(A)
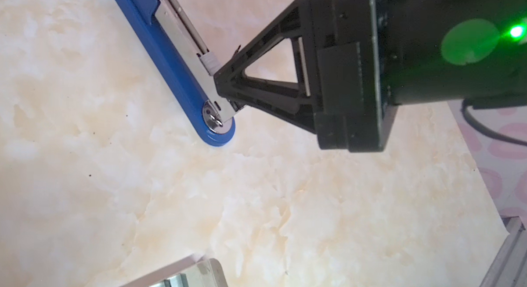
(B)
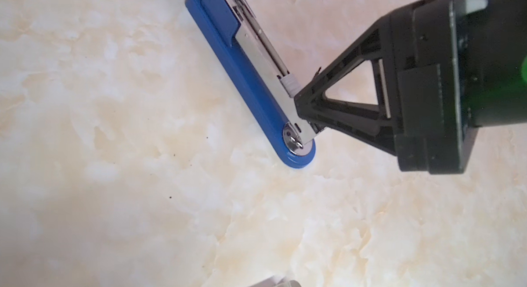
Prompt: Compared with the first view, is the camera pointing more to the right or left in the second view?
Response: Left.

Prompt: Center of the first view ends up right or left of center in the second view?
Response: Right.

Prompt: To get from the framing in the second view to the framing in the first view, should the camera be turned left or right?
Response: Right.

